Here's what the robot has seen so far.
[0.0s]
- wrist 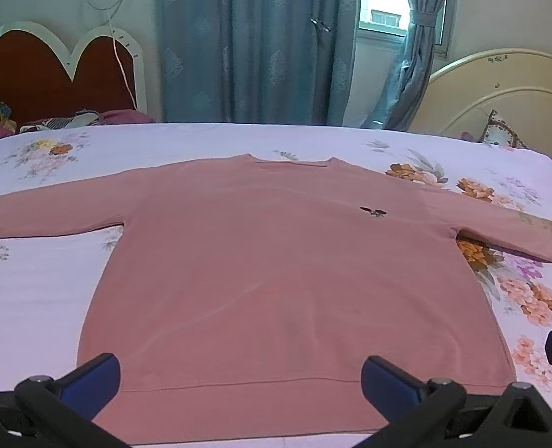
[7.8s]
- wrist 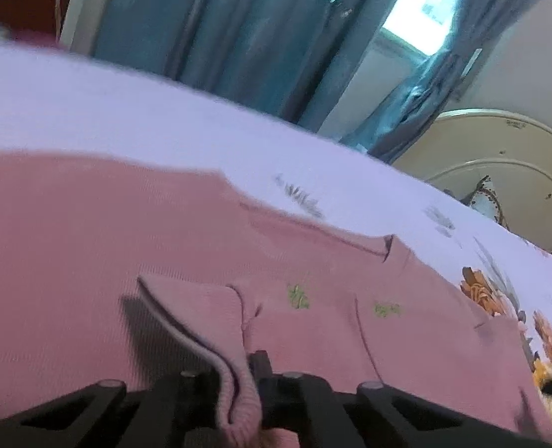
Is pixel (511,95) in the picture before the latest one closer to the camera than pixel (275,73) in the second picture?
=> No
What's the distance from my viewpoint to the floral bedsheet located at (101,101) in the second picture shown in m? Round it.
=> 0.3 m
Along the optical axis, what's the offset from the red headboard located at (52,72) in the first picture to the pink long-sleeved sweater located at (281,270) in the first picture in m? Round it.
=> -1.1 m
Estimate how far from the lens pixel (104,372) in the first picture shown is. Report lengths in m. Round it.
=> 0.1 m
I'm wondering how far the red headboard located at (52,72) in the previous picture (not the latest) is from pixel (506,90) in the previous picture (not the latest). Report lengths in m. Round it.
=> 2.3 m
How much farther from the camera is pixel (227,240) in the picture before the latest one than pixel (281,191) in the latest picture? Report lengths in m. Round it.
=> 0.2 m
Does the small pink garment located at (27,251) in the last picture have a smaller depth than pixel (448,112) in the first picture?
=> Yes
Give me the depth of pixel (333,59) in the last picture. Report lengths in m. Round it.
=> 1.2 m
